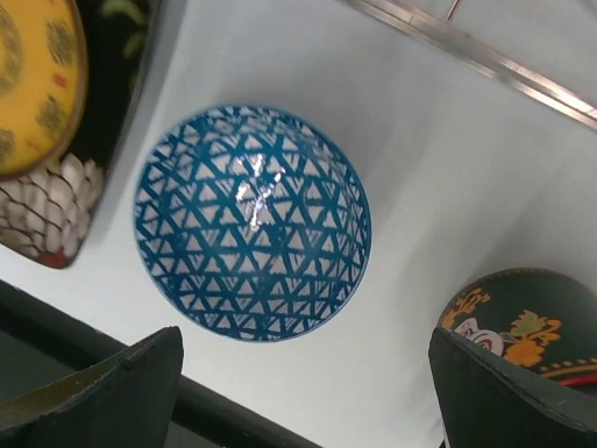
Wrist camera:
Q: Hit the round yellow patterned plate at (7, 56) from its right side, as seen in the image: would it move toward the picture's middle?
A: no
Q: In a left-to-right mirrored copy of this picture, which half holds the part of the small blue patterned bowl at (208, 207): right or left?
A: right
